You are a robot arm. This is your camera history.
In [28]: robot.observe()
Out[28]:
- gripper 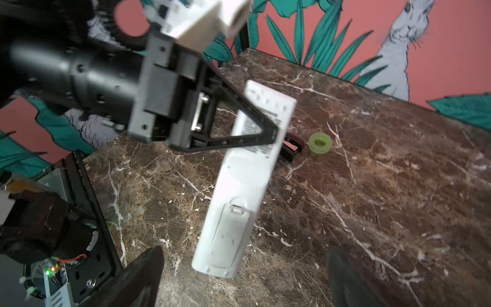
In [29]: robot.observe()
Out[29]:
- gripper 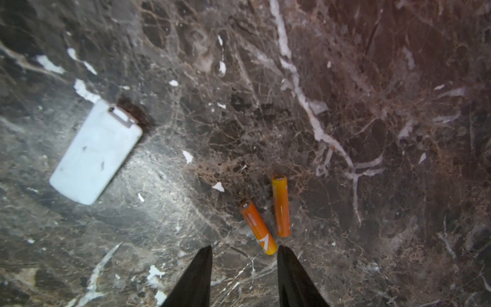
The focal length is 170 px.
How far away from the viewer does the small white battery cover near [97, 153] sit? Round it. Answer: 0.10 m
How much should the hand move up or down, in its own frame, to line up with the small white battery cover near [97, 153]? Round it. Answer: up 0.05 m
